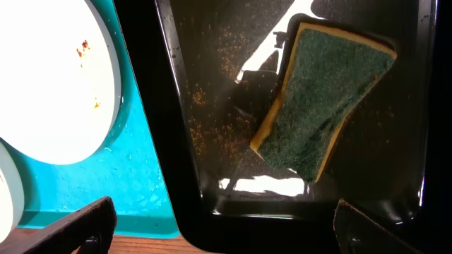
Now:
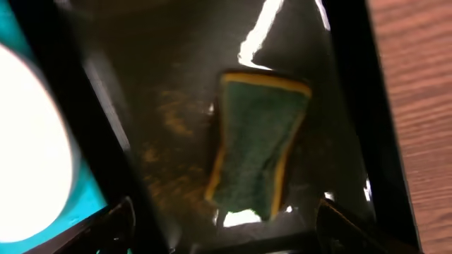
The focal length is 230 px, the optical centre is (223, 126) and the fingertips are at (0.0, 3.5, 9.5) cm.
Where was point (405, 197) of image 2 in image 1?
out of view
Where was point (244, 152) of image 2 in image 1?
[306, 107]
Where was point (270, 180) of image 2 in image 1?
[324, 142]
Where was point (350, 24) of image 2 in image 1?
out of view
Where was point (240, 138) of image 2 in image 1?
[305, 91]
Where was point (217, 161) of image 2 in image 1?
[271, 113]
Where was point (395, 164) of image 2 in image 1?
out of view
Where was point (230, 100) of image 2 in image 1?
[305, 48]
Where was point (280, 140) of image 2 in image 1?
[346, 102]
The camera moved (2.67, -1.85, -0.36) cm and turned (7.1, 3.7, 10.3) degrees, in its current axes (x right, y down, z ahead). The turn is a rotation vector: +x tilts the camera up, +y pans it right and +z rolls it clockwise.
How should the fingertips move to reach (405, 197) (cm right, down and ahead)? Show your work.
In image 1: out of view, so can't triangulate
Estimated depth ~ 12.5 cm
Right of the camera = (x - centre x) * depth / focal length = (405 - 223) * 12.5 / 230 = 9.9 cm
Down from the camera = (y - centre y) * depth / focal length = (197 - 126) * 12.5 / 230 = 3.9 cm
From the fingertips = (right, down, depth) - fingertips = (9.9, 3.9, 12.5) - (0.0, 3.5, 9.5) = (9.9, 0.4, 3.0) cm
Between the fingers? no
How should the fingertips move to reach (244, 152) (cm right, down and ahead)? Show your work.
In image 1: (306, 107)
Lens distortion: small
Corrected for the turn = (306, 107) rotated by (-7.1, -3.7, -10.3) degrees = (287, 123)
Shift in x = 287 - 244 = 43 px
Pixels from centre = 287 - 223 = 64 px
Depth = (focal length * move right - pixels from centre * move ahead) / shift = (230 * 2.67 - 64 * (-0.36)) / 43 = (614.1 - (-23.04)) / 43 = 637.14 / 43 = 14.8 cm
Right of the camera = (x - centre x) * depth / focal length = (244 - 223) * 14.8 / 230 = 1.4 cm
Down from the camera = (y - centre y) * depth / focal length = (152 - 126) * 14.8 / 230 = 1.7 cm
From the fingertips = (right, down, depth) - fingertips = (1.4, 1.7, 14.8) - (0.0, 3.5, 9.5) = (1.4, -1.8, 5.3) cm
Between the fingers? no
